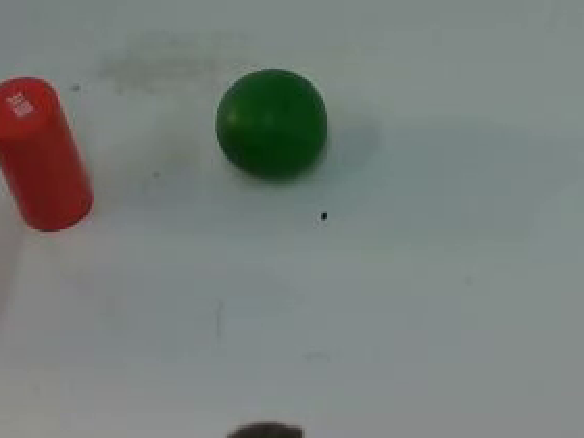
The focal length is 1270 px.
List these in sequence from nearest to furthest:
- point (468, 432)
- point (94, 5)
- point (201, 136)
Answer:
point (468, 432), point (201, 136), point (94, 5)

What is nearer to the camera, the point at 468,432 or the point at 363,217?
the point at 468,432

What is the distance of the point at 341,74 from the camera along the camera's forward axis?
54.5cm

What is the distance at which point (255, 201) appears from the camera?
505mm

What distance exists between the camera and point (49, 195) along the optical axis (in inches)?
19.16

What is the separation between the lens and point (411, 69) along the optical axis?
54.4cm

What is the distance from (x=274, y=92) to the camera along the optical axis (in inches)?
19.23

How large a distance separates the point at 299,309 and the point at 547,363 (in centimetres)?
9.2

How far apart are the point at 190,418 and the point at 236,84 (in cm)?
13.3

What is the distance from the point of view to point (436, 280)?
1.556ft

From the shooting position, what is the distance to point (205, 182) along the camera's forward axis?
20.19 inches

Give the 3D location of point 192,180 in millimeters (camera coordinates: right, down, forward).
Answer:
(-40, -16, 514)

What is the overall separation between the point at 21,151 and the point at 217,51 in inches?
4.97

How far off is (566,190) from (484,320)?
0.230 feet

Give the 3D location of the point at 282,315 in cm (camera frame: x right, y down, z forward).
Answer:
(-0.3, 3.6, 47.0)

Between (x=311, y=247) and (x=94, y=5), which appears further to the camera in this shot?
(x=94, y=5)

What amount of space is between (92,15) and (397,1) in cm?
13.8

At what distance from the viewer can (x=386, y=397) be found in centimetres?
44.5

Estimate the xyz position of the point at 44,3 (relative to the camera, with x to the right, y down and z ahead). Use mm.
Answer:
(-113, -99, 587)

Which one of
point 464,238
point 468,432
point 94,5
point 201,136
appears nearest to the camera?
point 468,432

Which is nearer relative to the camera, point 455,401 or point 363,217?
point 455,401

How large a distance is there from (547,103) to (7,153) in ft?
0.719

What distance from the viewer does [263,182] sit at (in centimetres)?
51.0
